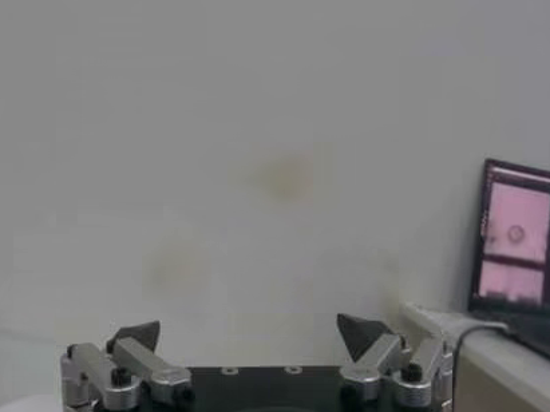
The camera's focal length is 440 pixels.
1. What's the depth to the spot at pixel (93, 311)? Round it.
roughly 66 cm
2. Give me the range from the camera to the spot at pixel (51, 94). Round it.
roughly 64 cm
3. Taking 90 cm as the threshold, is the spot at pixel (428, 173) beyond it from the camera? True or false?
false
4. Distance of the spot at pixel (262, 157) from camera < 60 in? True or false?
true
